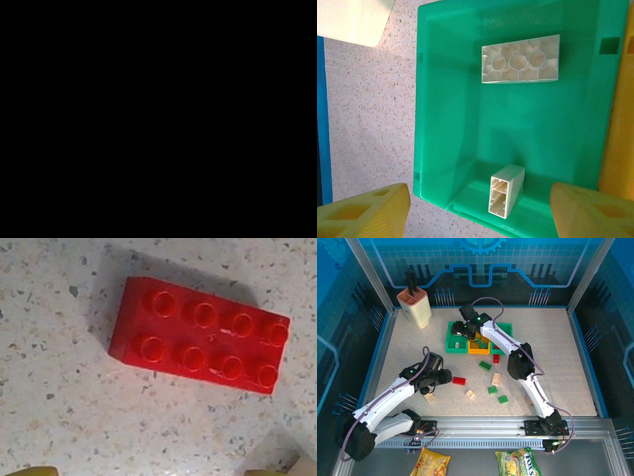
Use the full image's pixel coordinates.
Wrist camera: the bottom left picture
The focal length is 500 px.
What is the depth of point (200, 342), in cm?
18.2
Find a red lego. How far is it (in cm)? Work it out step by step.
Position in the image: (200, 336)
Edge pixels: (116, 315), (281, 358)
Size in pixels = sqrt((281 - 116)^2 + (358 - 315)^2) = 171 px
True size ≈ 6.6 cm
Depth = focal length * true size / size in pixels = 500 * 6.6 / 171 = 19.3 cm
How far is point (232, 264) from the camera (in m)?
0.206
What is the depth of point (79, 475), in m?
0.191
